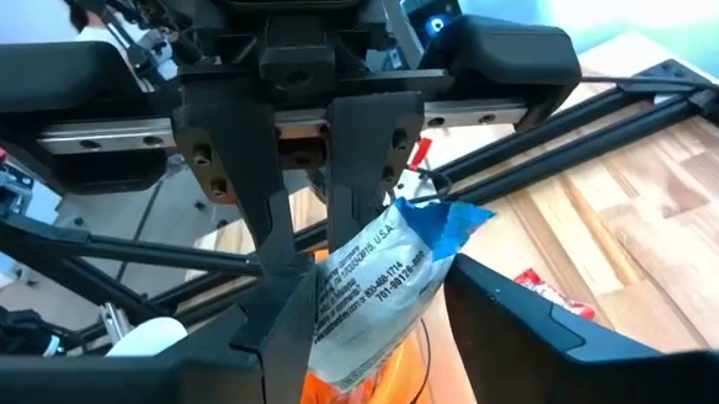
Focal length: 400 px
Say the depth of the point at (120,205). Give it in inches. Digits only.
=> 127.5
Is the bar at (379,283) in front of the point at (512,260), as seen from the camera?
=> Yes.
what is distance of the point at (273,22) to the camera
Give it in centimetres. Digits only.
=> 12.1
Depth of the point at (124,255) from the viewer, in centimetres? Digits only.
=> 47.3
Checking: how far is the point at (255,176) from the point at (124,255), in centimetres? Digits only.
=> 44.2
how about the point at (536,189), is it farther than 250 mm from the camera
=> Yes.
